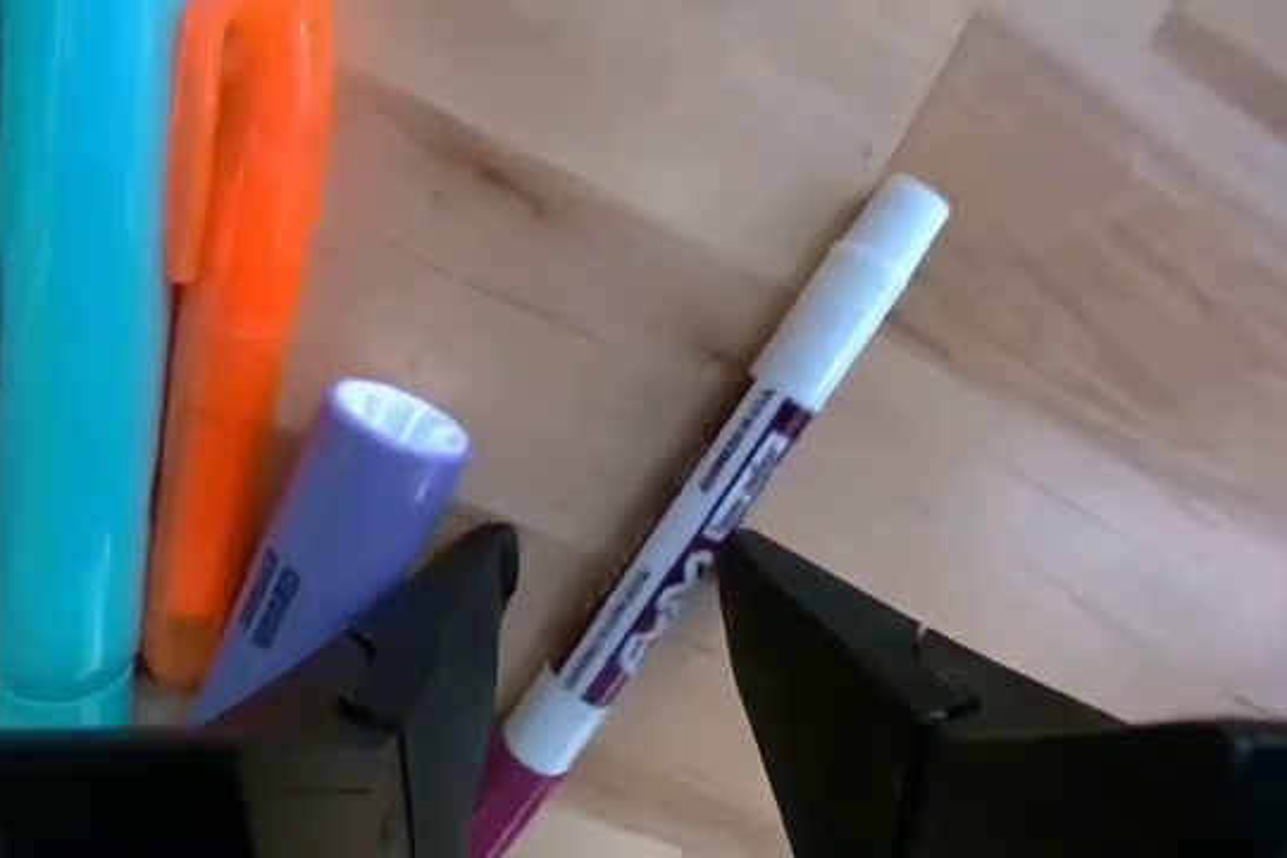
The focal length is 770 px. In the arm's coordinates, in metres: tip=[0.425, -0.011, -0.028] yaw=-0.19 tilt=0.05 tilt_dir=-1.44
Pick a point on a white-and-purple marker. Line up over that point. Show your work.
White-and-purple marker: at (692, 523)
Going straight down, the gripper lands at: (614, 562)
Offset right in the picture ~ 0.008 m
Offset up in the picture ~ 0.014 m
Picture right, in the arm's axes = (cos(yaw), sin(yaw)) = (cos(-0.19), sin(-0.19)) = (0.982, -0.189)
Picture up, in the arm's axes = (-sin(yaw), cos(yaw)) = (0.189, 0.982)
Move = offset right * picture right + offset up * picture up = 0.008 * (0.982, -0.189) + 0.014 * (0.189, 0.982) = (0.011, 0.012) m
New position = tip + move = (0.425, -0.011) + (0.011, 0.012) = (0.436, 0.001) m
Distance to move = sqrt(0.011**2 + 0.012**2) = 0.016 m
Lined up already (within 0.02 m)? 0.016 < 0.02, so yes
